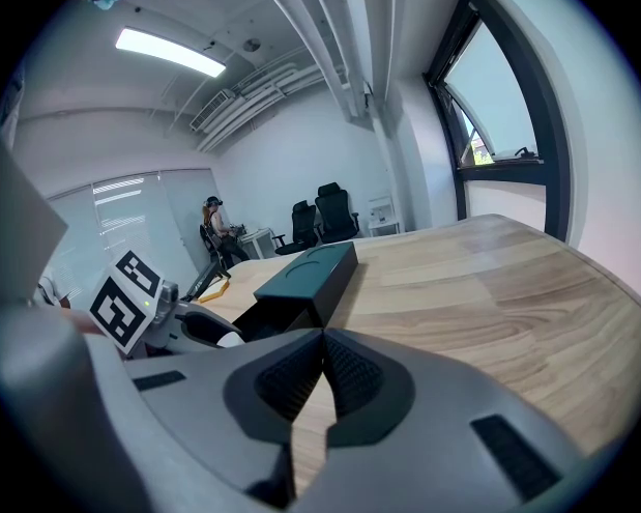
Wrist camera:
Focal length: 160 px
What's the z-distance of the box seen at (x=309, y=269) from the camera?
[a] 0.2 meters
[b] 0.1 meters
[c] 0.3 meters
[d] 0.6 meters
[c] 0.3 meters
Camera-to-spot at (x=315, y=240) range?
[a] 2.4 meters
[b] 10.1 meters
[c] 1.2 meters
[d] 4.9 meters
[a] 2.4 meters
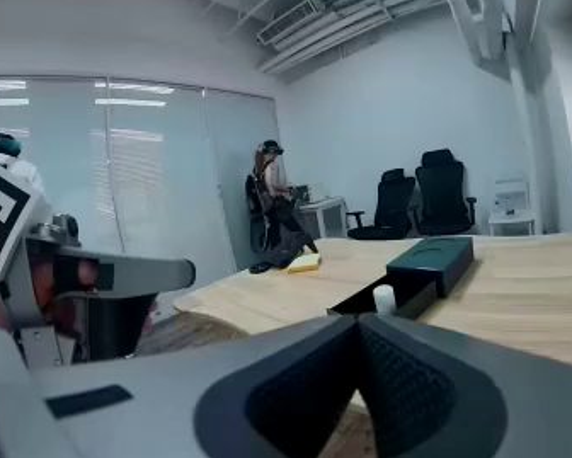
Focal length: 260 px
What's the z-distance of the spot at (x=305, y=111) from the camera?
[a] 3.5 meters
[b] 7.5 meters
[a] 3.5 meters
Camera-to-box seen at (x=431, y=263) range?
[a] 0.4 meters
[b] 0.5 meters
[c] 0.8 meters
[b] 0.5 meters
